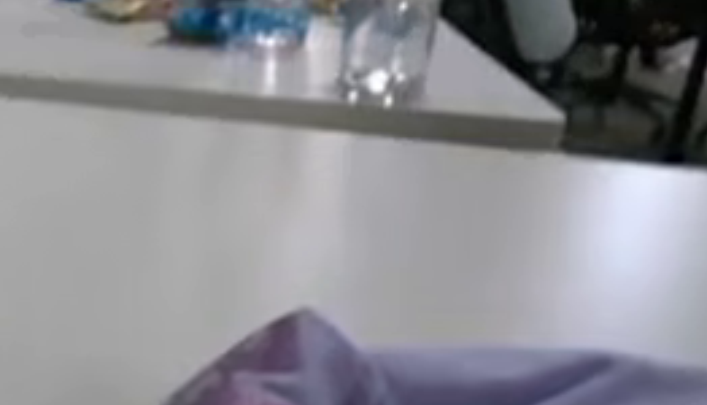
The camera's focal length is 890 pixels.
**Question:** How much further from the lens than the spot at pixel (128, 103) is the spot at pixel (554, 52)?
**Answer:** approximately 169.9 centimeters

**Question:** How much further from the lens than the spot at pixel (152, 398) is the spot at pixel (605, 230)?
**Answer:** approximately 20.6 centimeters

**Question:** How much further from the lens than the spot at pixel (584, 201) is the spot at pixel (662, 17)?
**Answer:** approximately 295.6 centimeters

